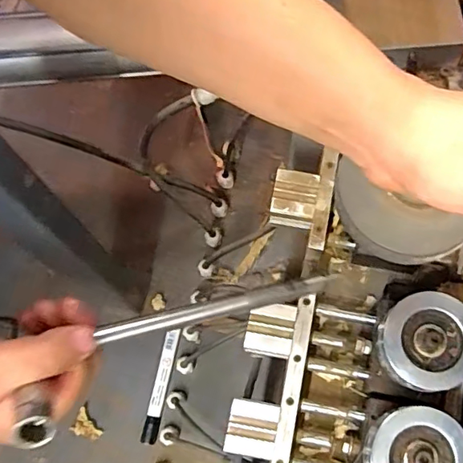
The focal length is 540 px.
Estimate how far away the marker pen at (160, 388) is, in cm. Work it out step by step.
Edges: (174, 331), (146, 445)
Physical span parallel to the image plane ≈ 13.3 cm
Span in pixels = √((174 − 146)² + (445 − 331)²) = 117 px
Depth = focal length × physical span / span in pixels = 540 × 13.3 / 117 = 61.4 cm
